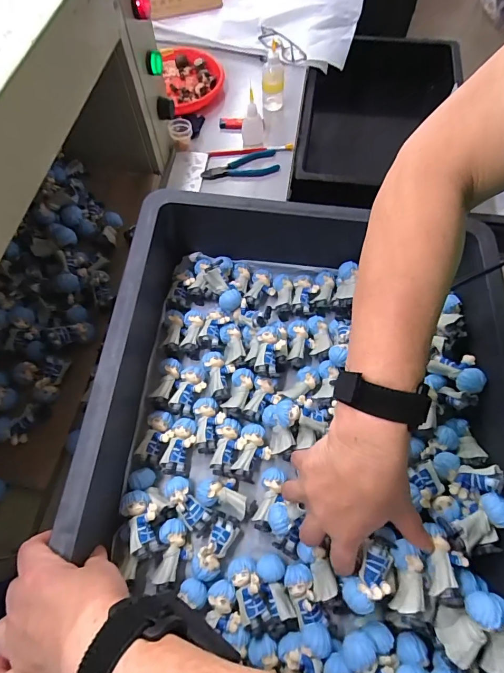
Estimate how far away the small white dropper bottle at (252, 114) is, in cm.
63.8
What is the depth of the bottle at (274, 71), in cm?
67.5
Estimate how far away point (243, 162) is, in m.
0.635
